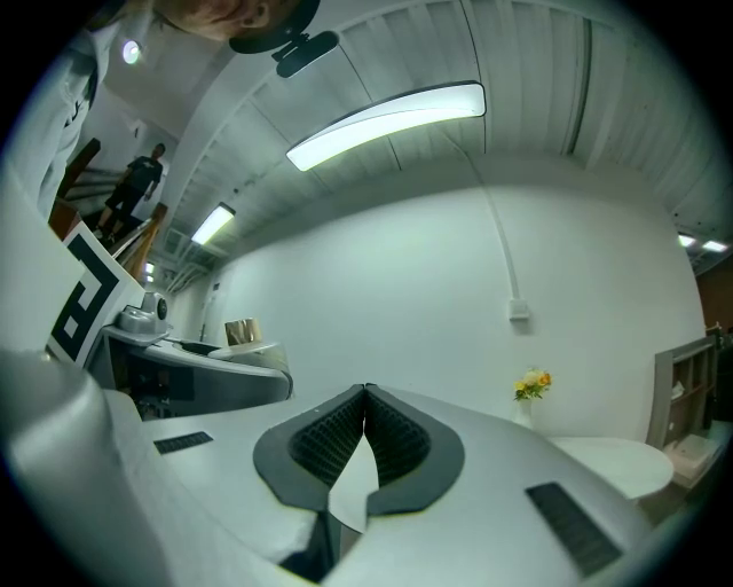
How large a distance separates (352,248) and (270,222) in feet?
3.700

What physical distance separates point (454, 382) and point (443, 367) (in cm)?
7.3

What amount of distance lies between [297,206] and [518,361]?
181.3cm

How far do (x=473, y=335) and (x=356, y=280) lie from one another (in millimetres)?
620

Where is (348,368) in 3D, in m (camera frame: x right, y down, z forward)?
(-0.091, 0.372, 0.806)

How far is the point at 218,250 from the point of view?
172.1 cm

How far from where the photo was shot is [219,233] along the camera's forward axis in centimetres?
159.9

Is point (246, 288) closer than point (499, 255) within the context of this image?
No

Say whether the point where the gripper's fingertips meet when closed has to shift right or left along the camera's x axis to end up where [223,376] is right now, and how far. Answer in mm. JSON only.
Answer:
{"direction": "left", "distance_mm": 71}

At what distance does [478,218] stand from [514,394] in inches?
31.75

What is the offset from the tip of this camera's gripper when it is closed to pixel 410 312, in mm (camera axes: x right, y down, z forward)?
(201, 36, 656)

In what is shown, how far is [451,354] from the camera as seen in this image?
641 millimetres

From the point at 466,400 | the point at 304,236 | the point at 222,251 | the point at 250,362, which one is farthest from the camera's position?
the point at 222,251

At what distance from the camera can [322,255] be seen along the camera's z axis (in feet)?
3.587

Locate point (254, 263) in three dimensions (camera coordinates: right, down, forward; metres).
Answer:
(-1.060, -0.278, 1.457)

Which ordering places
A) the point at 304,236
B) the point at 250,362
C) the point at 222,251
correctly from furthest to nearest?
1. the point at 222,251
2. the point at 304,236
3. the point at 250,362

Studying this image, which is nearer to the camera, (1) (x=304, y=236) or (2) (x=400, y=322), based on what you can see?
(2) (x=400, y=322)

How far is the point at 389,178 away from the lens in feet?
3.476

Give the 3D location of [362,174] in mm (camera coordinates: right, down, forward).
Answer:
(-35, -856, 1119)

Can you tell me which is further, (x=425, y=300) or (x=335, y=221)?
(x=335, y=221)

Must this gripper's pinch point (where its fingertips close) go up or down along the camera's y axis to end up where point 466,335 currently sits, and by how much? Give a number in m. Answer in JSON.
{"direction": "down", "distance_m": 0.121}

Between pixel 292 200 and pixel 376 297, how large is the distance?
115.7 cm

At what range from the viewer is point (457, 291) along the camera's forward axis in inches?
27.66

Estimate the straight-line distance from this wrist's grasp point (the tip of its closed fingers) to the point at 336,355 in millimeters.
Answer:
811

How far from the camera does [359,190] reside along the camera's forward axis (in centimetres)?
113.8

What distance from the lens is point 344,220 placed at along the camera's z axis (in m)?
1.102

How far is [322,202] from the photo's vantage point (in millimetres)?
1272
